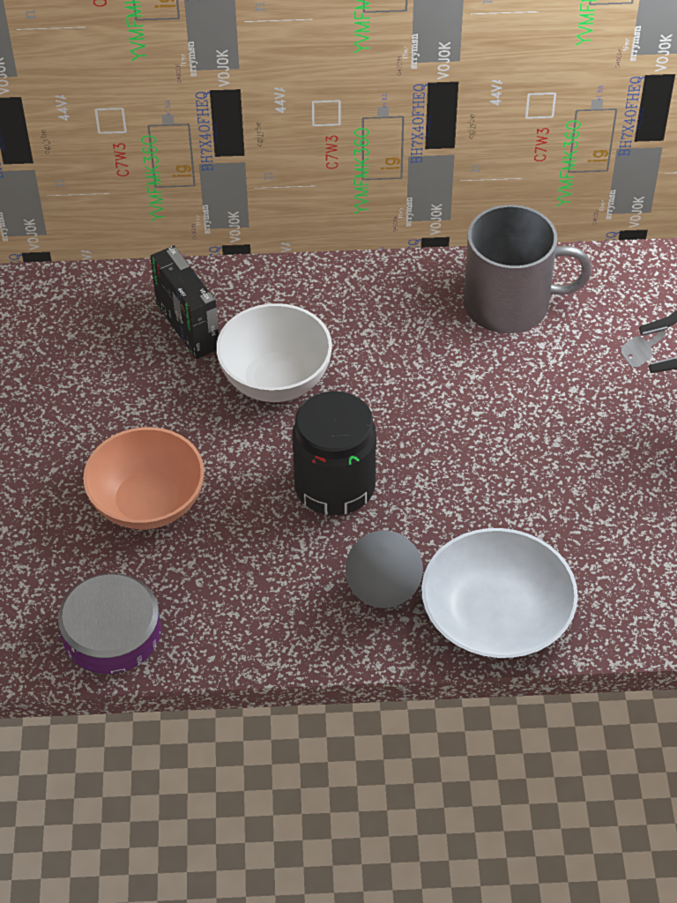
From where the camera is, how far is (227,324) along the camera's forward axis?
172.3 cm

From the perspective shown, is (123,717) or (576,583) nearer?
(576,583)

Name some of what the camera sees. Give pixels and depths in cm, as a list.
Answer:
- bowl (499, 593): 158.3 cm
- mug (514, 287): 172.5 cm

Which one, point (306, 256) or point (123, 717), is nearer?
point (306, 256)

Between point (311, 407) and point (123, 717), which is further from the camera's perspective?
point (123, 717)

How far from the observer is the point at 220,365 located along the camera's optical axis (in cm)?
169.8

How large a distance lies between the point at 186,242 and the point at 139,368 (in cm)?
42.5

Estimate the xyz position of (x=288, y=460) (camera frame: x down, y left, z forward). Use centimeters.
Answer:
(0.9, 4.6, 168.0)

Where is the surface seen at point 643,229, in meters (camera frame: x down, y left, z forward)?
(-0.264, -0.364, 2.161)

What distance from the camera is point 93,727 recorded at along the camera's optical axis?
8.244 feet

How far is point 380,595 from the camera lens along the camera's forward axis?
1538 mm

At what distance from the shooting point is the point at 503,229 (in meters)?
1.78

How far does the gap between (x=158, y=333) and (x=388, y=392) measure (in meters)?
0.24

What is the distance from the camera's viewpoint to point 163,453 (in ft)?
5.46

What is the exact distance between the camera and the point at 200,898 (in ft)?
7.73

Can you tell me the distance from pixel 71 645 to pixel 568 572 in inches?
16.89

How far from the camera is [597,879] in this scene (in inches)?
93.25

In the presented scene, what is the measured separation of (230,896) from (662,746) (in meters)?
0.62
